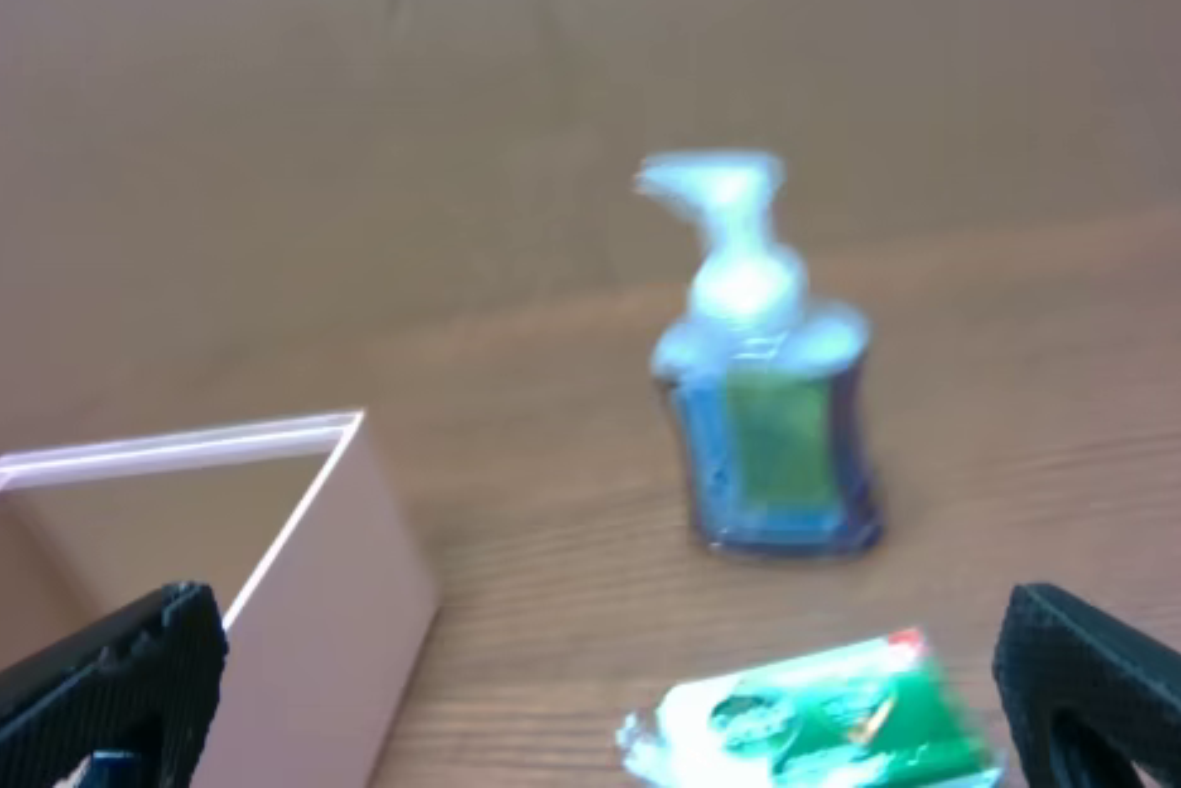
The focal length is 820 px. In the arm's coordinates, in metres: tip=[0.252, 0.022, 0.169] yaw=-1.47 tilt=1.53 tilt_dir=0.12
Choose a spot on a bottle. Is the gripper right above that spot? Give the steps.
Bottle: pixel (760, 354)
Where the gripper would land: below the image
Gap right in the image ≈ 0.041 m
Gap up in the image ≈ 0.198 m
Image right, in the arm's axes = (cos(yaw), sin(yaw)) = (cos(-1.47), sin(-1.47)) = (0.101, -0.995)
Image up, in the arm's axes = (-sin(yaw), cos(yaw)) = (0.995, 0.101)
Move = gap right × image right + gap up × image up = 0.041 × (0.101, -0.995) + 0.198 × (0.995, 0.101) = (0.201, -0.021) m
New position = tip + move = (0.252, 0.022) + (0.201, -0.021) = (0.453, 0.001) m
Distance to move = √(0.201² + (-0.021)²) = 0.202 m
Lined up (within 0.02 m)? 0.202 ≥ 0.02, so no
